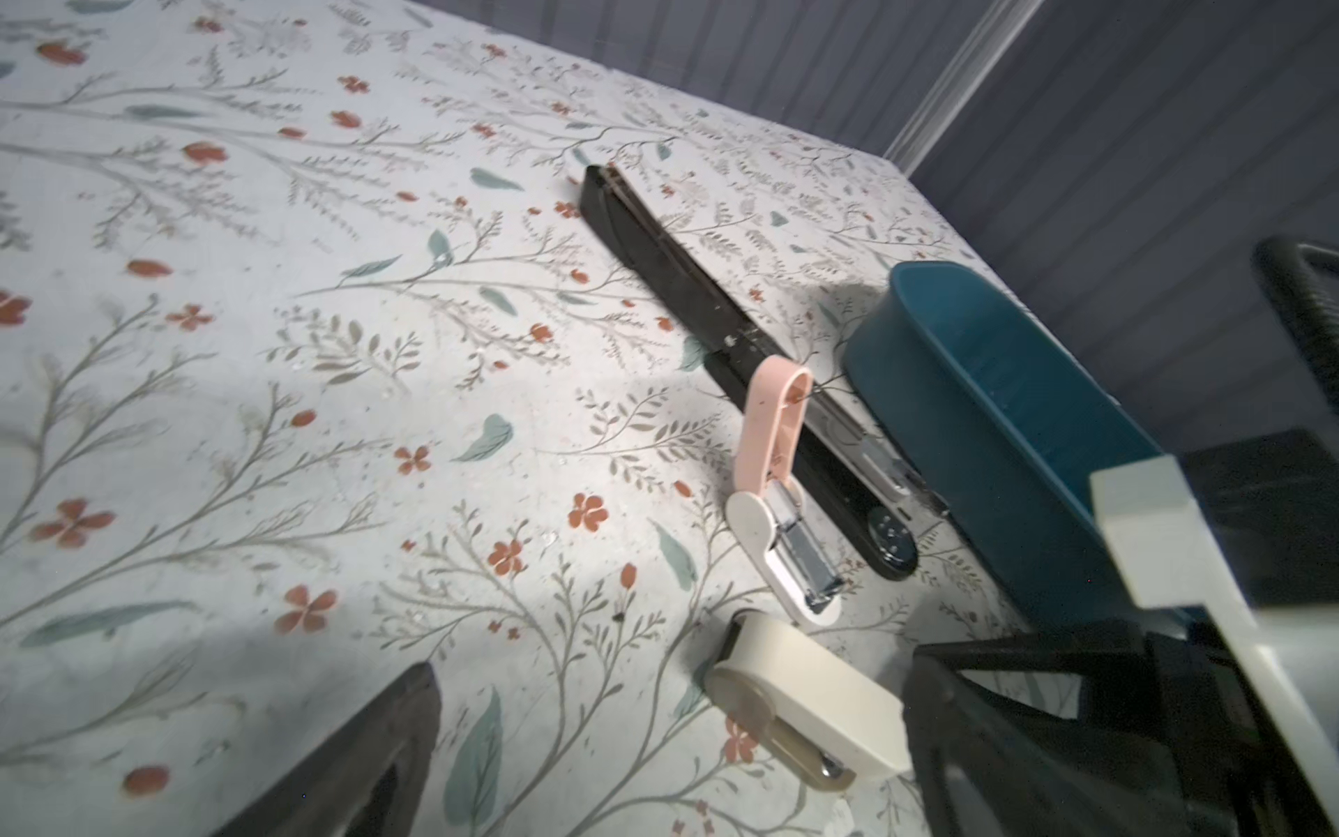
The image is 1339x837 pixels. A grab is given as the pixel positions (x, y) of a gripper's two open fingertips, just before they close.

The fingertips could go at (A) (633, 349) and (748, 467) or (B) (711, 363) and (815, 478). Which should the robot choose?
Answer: B

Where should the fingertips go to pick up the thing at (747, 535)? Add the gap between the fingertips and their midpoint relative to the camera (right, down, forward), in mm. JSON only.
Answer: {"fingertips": [[704, 377], [841, 525]], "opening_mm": 80, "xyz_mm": [42, 12, 197]}

